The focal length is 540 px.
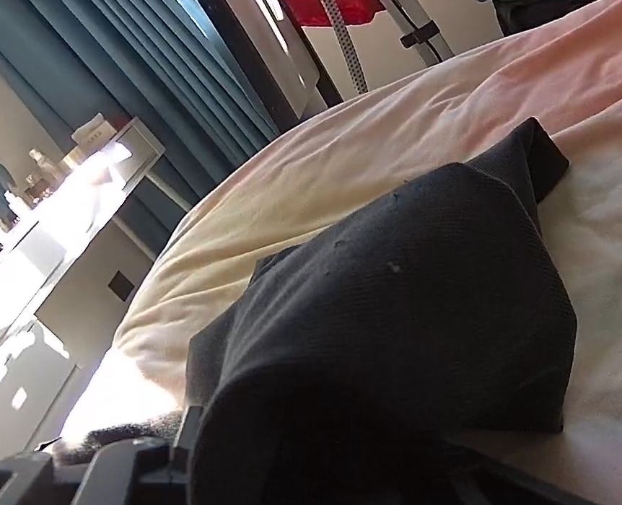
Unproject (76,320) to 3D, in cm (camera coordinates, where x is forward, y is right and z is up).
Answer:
(168.6, -78.8, -22.6)

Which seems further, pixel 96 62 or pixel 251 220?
pixel 96 62

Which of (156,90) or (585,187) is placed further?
(156,90)

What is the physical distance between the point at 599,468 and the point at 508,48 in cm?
37.7

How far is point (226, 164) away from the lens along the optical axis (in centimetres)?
183.0

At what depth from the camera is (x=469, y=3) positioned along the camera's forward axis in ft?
4.735

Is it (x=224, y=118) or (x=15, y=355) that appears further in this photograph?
(x=224, y=118)

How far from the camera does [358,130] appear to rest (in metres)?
0.476

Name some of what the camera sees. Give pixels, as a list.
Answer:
- black pants (391, 306)

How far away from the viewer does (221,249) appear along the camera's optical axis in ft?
1.589

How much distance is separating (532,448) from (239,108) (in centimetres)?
161.6

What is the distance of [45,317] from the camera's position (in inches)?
62.16

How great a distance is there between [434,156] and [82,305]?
5.311 ft

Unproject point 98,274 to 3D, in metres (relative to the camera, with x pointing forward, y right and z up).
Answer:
(1.839, -0.766, -0.074)

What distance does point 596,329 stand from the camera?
21.7 centimetres

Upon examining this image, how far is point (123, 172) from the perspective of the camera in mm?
1571

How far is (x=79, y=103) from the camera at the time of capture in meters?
1.786

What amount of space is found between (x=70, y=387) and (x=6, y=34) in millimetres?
1364
